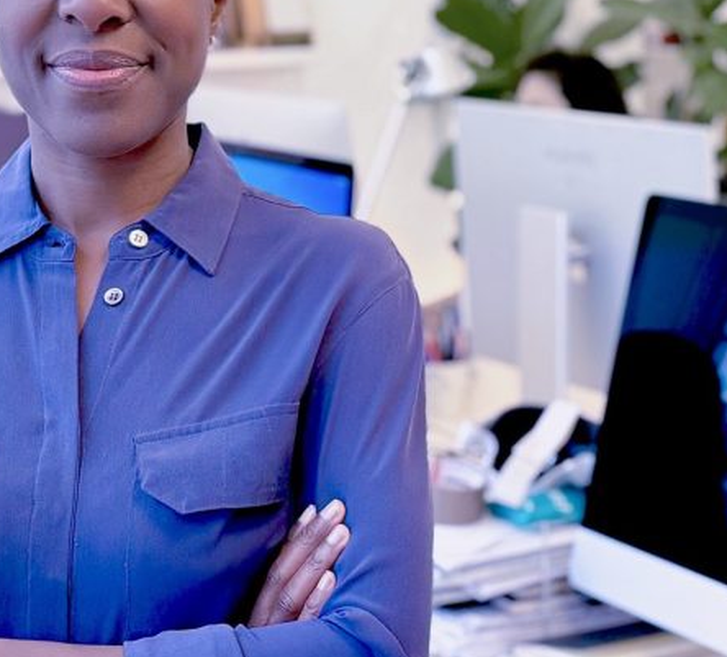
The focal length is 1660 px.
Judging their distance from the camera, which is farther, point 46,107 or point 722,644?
point 722,644

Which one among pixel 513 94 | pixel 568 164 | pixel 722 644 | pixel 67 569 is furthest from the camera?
pixel 513 94

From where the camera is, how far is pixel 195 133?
132 cm

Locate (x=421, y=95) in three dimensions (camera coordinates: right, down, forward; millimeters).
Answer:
(104, -416, 2973)

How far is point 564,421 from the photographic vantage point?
7.06ft

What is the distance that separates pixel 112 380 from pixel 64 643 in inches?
7.3

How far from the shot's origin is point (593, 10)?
5.34 meters

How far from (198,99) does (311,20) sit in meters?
2.32

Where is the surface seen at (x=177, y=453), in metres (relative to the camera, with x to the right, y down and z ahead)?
(-0.13, 0.09, 1.15)

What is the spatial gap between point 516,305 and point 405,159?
99.6 inches

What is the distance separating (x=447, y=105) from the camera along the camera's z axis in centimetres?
530

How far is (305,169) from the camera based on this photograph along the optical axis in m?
2.29

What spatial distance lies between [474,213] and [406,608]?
1719mm

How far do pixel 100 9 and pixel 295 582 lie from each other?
0.43 m

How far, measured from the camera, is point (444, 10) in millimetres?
4753

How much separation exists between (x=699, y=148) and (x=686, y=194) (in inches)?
3.2

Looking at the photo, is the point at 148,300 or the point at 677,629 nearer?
the point at 148,300

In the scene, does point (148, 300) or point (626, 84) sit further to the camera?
point (626, 84)

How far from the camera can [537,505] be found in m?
2.08

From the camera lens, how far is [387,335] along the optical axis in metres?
1.23

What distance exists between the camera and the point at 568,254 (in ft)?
8.59

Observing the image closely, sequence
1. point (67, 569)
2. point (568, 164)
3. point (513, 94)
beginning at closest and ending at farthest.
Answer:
point (67, 569), point (568, 164), point (513, 94)

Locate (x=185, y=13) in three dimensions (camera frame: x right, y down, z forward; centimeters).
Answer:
(-13, -22, 116)
